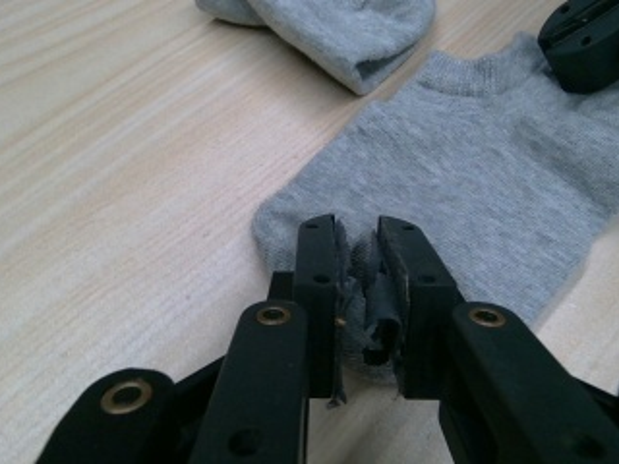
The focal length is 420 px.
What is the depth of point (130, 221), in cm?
12.4
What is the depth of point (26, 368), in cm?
10.3
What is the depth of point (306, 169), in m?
0.13
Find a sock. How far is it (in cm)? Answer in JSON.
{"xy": [501, 159], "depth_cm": 12.7}
